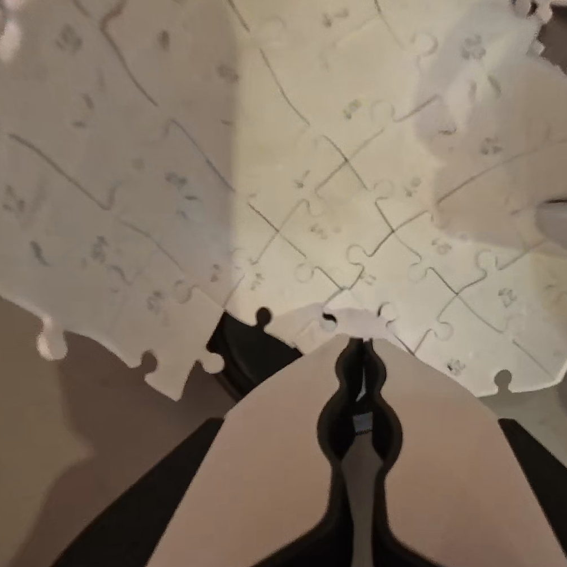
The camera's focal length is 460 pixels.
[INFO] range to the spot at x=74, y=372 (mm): 148
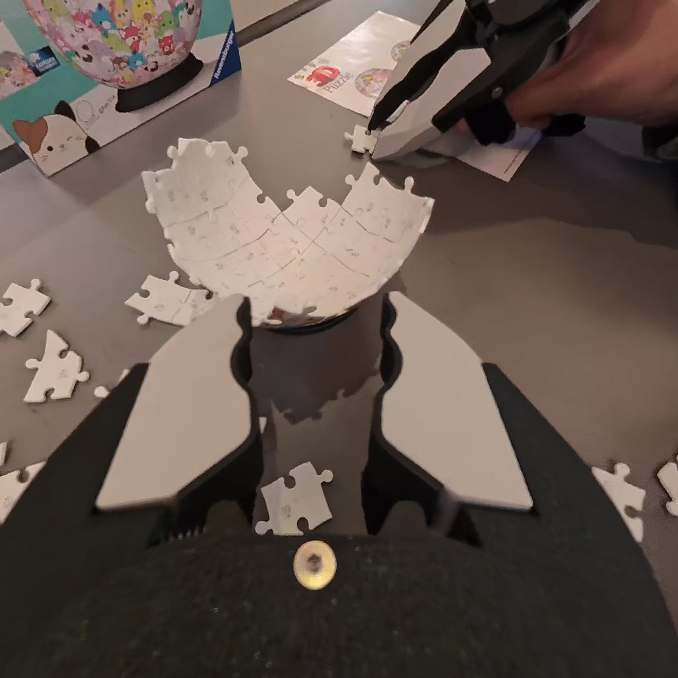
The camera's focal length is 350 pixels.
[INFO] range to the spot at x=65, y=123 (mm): 228
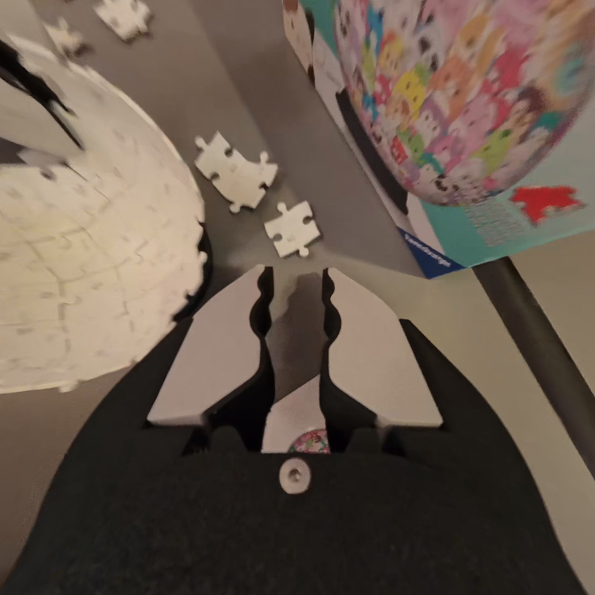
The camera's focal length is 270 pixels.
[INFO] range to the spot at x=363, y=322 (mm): 92
